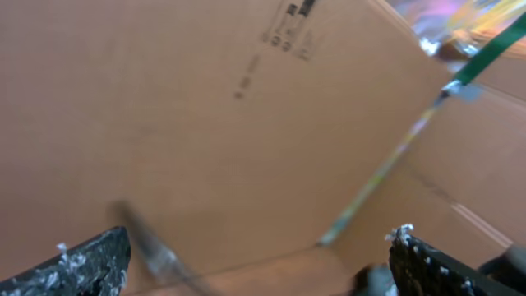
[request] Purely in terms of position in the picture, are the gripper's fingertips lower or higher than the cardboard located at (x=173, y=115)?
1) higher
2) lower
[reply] 2
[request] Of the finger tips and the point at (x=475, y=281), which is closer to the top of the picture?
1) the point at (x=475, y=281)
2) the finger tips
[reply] 2
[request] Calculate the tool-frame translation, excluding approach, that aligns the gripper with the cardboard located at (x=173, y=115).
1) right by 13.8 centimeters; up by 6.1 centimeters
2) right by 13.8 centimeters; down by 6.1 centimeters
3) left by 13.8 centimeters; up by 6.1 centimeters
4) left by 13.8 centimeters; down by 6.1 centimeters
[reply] 4
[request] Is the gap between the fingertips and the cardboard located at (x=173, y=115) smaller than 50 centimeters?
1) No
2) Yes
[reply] 2
